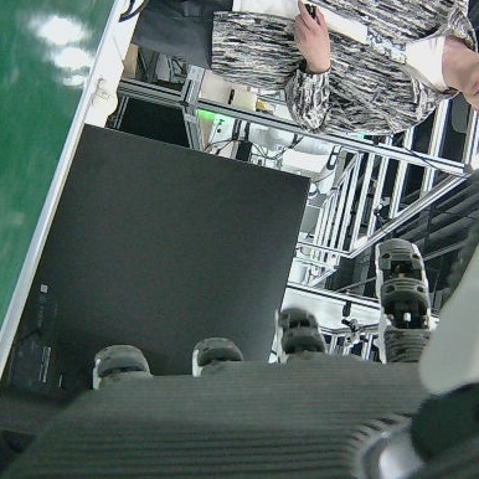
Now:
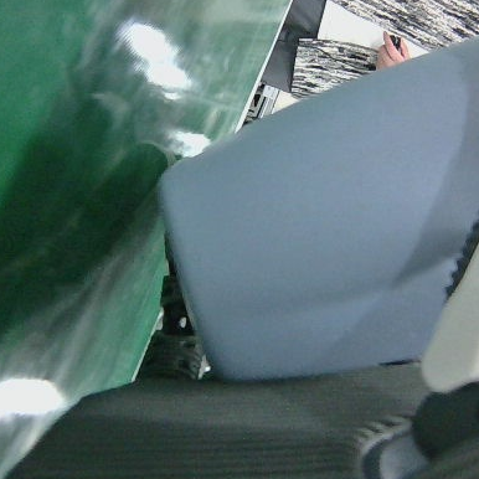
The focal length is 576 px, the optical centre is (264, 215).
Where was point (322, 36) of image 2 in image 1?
[236, 8]
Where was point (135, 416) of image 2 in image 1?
on the gripper
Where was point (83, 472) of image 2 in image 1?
on the gripper
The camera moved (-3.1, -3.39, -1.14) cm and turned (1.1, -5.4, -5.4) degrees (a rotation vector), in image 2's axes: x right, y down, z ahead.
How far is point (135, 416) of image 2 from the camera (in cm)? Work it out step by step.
Same point in image 1: it moves with the camera, so can't triangulate
Estimated depth ≈ 9.5 cm
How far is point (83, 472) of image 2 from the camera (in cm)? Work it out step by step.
Same point in image 1: it moves with the camera, so can't triangulate
Estimated depth ≈ 8.5 cm
